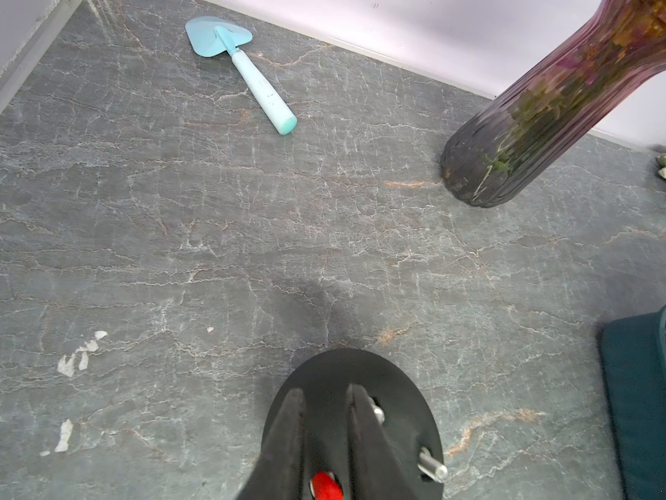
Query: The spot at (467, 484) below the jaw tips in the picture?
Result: yes
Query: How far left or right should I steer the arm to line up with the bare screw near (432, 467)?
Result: right 2.2in
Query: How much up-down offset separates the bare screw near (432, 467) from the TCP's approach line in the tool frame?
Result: down 2.8in
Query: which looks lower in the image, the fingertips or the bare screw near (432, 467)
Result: the bare screw near (432, 467)
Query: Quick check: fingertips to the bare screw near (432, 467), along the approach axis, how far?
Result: 0.7in
